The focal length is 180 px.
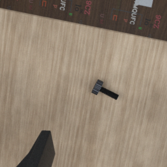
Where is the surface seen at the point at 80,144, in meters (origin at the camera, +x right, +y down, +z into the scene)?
(-0.004, 0.086, 0.257)

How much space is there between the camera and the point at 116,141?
25.2cm

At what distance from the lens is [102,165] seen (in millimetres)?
258

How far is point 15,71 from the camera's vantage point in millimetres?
250

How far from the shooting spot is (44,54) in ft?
0.80

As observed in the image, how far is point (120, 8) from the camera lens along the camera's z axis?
97.5 cm

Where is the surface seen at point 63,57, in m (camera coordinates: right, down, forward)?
(-0.026, -0.034, 0.243)

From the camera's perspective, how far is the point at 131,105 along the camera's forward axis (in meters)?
0.24

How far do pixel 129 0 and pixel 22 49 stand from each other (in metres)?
0.88

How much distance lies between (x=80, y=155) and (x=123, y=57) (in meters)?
0.15

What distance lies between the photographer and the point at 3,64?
0.822 feet

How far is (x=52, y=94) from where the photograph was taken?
251mm

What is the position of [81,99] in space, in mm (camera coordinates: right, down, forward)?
(-2, 22, 248)

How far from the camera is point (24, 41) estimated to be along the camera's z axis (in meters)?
0.24
